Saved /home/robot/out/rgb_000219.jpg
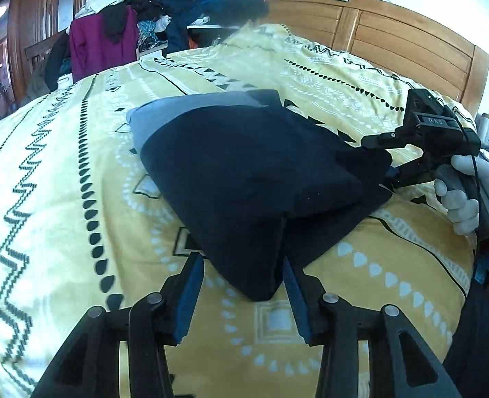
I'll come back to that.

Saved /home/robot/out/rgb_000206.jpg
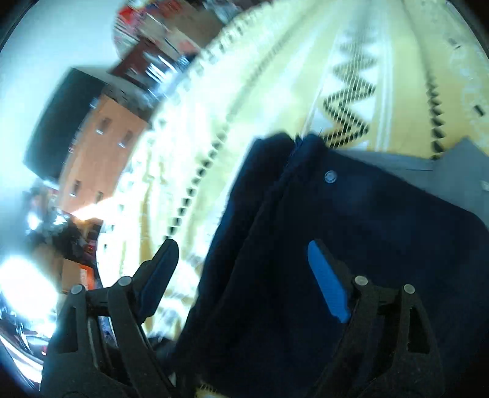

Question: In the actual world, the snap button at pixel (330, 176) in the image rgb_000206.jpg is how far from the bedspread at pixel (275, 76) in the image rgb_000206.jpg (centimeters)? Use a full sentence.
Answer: A string stretched from the snap button at pixel (330, 176) in the image rgb_000206.jpg to the bedspread at pixel (275, 76) in the image rgb_000206.jpg would measure 23.1 centimeters.

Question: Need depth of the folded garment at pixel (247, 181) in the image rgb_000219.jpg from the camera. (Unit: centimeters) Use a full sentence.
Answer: The photo places the folded garment at pixel (247, 181) in the image rgb_000219.jpg at a depth of 17.2 centimeters.

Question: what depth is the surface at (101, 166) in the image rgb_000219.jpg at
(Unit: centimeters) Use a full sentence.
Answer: The surface at (101, 166) in the image rgb_000219.jpg lies at roughly 23.0 centimeters from the camera.

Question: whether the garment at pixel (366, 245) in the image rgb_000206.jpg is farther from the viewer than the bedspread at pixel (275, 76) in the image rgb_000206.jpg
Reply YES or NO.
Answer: NO

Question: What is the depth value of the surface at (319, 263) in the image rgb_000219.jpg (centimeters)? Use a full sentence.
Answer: The surface at (319, 263) in the image rgb_000219.jpg lies at roughly 15.8 centimeters from the camera.

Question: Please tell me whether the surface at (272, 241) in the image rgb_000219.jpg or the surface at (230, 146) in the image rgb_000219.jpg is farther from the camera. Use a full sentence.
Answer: Out of the surface at (272, 241) in the image rgb_000219.jpg and the surface at (230, 146) in the image rgb_000219.jpg, the one further from the camera is the surface at (230, 146) in the image rgb_000219.jpg.

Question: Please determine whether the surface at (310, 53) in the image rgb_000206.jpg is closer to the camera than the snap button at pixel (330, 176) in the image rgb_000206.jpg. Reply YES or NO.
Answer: NO

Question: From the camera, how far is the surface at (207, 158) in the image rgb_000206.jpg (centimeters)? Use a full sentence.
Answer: The estimated depth of the surface at (207, 158) in the image rgb_000206.jpg from the camera is 29.9 centimeters.

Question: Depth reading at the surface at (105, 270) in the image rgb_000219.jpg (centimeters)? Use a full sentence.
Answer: Seen from the camera, the surface at (105, 270) in the image rgb_000219.jpg lies at a depth of 13.5 centimeters.

